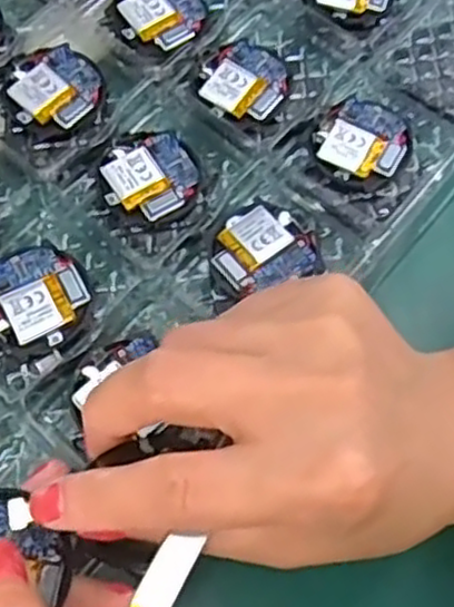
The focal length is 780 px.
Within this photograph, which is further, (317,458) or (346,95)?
(346,95)

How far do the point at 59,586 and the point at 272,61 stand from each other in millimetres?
232

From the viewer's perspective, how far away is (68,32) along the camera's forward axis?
1.154ft

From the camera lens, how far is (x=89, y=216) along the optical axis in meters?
0.32

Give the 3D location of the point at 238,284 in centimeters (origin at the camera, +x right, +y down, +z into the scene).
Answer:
(0.5, -0.7, 30.2)

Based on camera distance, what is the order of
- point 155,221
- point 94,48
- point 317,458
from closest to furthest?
point 317,458, point 155,221, point 94,48

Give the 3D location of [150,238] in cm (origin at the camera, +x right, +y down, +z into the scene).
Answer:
(-3.1, -2.6, 31.7)

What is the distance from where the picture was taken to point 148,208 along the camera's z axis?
0.31 meters

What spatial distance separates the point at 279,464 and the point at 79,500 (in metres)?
0.05

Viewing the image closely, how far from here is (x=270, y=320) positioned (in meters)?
0.21

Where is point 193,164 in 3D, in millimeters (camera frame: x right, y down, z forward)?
(-14, -58, 324)

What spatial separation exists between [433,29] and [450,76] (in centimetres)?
2.5

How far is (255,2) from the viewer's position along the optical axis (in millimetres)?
361

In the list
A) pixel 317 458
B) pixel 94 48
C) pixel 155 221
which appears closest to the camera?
pixel 317 458

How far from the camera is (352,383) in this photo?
196 millimetres

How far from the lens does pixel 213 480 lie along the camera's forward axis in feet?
0.62

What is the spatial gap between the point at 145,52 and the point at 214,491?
0.737 feet

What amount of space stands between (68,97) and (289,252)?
0.385 ft

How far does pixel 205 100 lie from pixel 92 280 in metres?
0.09

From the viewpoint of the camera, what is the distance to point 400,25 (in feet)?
1.17

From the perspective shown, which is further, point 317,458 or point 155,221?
point 155,221

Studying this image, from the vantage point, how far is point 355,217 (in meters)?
0.32

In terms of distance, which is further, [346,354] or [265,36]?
[265,36]
